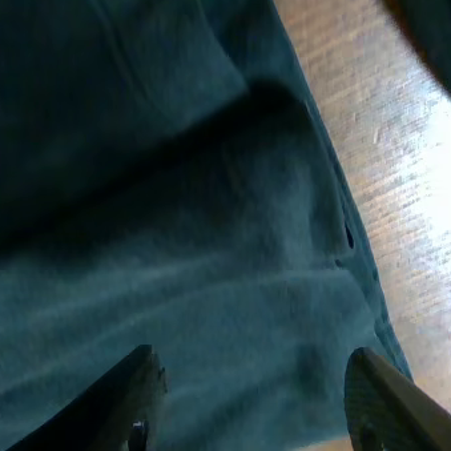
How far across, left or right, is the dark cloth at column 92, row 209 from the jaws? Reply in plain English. Looks like 4 cm to the left.
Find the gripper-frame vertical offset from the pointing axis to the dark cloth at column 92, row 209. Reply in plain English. Approximately 2 cm up.
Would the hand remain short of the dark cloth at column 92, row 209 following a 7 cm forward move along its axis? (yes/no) No.
